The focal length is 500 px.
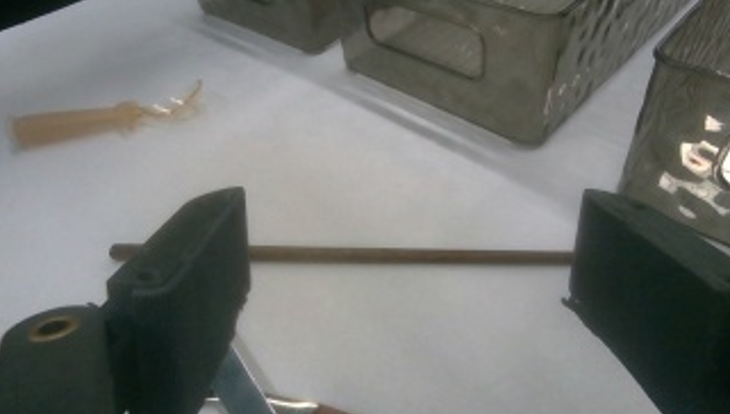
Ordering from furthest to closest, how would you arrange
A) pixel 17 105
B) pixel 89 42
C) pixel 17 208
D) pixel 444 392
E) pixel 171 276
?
pixel 89 42 → pixel 17 105 → pixel 17 208 → pixel 444 392 → pixel 171 276

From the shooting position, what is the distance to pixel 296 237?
0.798 feet

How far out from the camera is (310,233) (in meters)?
0.243

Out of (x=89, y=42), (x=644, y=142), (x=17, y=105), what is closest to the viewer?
(x=644, y=142)

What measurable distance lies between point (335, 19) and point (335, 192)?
15.9 cm

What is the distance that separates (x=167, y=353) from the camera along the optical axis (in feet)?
0.218

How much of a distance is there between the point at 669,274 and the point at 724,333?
0.035 feet

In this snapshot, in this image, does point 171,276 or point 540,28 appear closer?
point 171,276

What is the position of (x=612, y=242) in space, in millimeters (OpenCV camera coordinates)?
(44, 6, 87)

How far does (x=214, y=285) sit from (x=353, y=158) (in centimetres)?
20.3

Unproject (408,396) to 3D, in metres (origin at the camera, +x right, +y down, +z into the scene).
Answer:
(0.016, 0.070, 0.185)

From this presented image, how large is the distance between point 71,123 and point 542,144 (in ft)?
0.973

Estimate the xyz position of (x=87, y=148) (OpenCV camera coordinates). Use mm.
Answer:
(-177, -37, 313)

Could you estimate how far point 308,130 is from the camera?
299 millimetres

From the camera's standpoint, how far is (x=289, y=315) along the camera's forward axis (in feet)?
0.702

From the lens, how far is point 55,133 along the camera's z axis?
322 millimetres

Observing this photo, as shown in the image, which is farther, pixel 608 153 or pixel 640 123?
pixel 608 153

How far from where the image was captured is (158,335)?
0.213 ft

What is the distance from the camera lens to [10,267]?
25.1 centimetres

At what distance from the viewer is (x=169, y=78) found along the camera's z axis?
361mm

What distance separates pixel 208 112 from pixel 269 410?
8.28 inches

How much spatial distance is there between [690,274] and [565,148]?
8.10 inches
